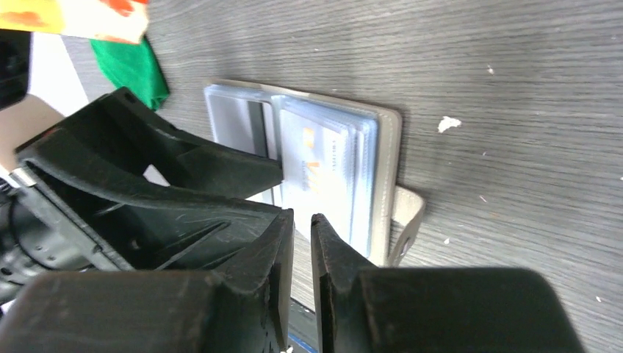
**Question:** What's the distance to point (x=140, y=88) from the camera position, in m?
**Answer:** ~0.319 m

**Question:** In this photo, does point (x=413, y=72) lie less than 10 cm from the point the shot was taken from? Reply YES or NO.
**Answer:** NO

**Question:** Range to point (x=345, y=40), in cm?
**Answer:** ~15.6 cm

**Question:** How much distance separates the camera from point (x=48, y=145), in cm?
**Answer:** ~13.1 cm

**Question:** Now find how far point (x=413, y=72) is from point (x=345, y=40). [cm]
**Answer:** ~3.9 cm

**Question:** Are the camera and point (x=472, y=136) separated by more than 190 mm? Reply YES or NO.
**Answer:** NO

